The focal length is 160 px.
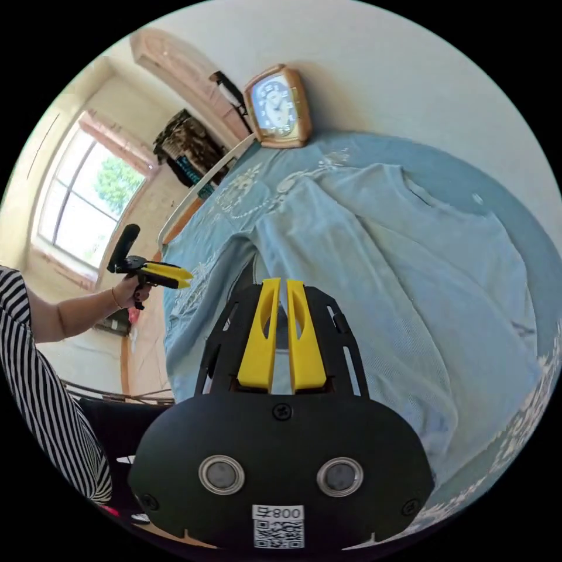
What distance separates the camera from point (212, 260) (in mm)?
517

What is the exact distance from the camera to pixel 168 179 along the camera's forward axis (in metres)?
2.032

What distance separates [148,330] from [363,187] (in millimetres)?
3206

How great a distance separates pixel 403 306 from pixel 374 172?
0.333 meters

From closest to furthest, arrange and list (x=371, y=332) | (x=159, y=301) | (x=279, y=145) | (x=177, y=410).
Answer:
(x=177, y=410), (x=371, y=332), (x=279, y=145), (x=159, y=301)

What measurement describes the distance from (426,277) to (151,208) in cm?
357.5

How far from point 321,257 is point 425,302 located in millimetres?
182

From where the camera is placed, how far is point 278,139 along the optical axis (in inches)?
25.00

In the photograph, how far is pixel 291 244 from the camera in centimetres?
32.0

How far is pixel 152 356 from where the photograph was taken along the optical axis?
182.1cm

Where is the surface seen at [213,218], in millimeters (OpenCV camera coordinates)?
(-313, -296, 650)

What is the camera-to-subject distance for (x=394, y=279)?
0.208 meters

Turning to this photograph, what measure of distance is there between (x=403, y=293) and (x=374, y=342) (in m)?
0.080

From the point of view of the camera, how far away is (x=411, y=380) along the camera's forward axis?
0.531 ft

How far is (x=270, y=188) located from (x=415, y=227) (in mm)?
477

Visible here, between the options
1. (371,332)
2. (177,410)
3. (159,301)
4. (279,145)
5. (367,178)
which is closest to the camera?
(177,410)

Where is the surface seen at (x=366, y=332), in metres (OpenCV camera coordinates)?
(0.114, 0.066, 0.206)

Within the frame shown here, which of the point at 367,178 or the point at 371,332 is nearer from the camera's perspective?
the point at 371,332

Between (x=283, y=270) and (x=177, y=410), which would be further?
(x=283, y=270)

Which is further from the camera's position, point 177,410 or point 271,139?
point 271,139

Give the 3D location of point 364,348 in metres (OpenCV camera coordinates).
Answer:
(0.109, 0.086, 0.200)

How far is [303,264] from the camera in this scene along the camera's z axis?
29.2 centimetres

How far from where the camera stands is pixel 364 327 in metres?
0.210
